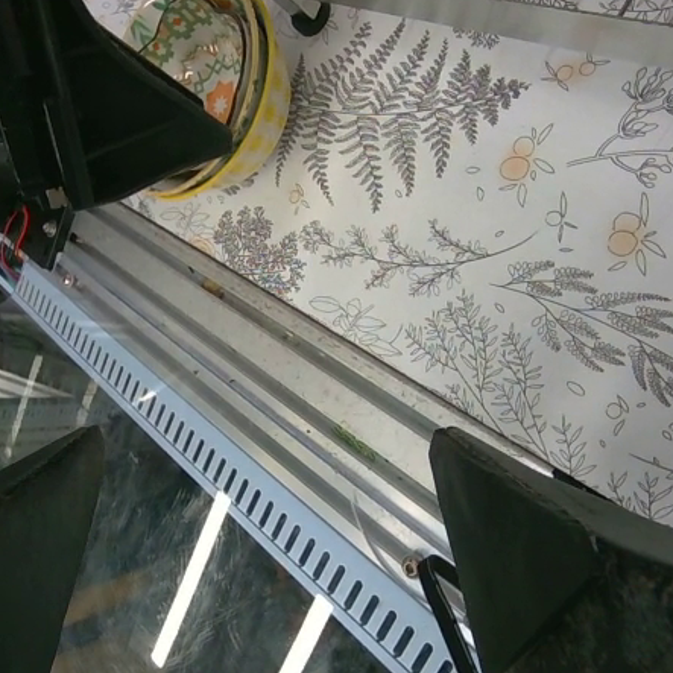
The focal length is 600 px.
The forward offset of the yellow-rimmed bowl seen at (x=252, y=152) from the gripper's fingertips along the approach axis is 20.2 cm.
To line the gripper up with the yellow-rimmed bowl seen at (x=252, y=152), it needs to move 0.9 cm to the left.
